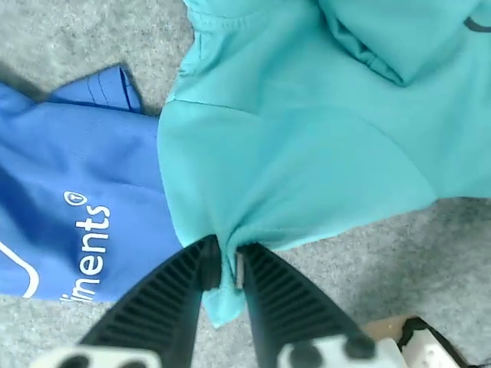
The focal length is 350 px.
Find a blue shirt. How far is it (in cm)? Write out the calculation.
Position in the image: (70, 184)
Edges: (90, 74), (90, 301)
Size in pixels = 301 - 74 = 227 px
True size: about 13.9 cm
Distance = focal length * true size / size in pixels = 350 * 13.9 / 227 = 21.4 cm
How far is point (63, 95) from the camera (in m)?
0.189
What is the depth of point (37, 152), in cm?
19.0
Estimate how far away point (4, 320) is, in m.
0.250
